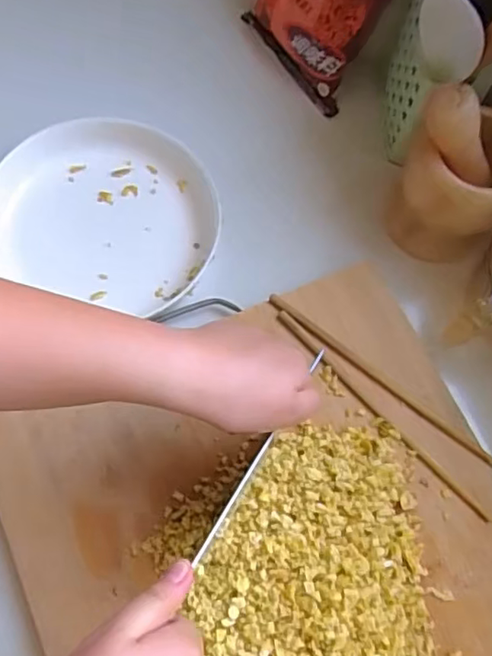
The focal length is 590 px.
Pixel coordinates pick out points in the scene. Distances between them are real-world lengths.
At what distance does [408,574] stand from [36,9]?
795mm

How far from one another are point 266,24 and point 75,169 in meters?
0.250

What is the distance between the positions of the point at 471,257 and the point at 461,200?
8.7 centimetres

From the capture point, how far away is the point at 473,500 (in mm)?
455

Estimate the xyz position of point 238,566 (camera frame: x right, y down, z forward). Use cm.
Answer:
(-0.6, 17.4, 42.3)

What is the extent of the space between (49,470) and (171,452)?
9.5cm

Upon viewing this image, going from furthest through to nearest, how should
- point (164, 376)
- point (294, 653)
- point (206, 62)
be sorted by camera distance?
1. point (206, 62)
2. point (294, 653)
3. point (164, 376)

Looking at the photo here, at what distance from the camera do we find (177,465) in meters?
0.463

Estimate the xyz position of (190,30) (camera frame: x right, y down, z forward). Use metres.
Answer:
(-0.068, -0.367, 0.756)

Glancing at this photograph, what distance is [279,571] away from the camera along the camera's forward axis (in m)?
0.415

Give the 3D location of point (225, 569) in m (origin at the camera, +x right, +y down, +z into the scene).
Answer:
(-0.015, 0.177, 0.424)

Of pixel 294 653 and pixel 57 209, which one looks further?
pixel 57 209

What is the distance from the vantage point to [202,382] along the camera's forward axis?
0.328 m

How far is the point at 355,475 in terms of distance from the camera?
43.8 centimetres

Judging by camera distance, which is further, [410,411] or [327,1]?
[327,1]

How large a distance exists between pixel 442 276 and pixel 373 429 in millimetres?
178

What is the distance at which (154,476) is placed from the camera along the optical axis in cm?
45.9

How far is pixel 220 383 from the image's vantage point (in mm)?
332

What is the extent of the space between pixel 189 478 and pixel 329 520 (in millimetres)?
113

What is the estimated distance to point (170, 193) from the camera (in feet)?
1.854

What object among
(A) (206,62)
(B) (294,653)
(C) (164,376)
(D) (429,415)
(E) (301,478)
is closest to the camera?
(C) (164,376)

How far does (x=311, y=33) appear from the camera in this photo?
56.7cm

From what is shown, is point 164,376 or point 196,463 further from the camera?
point 196,463
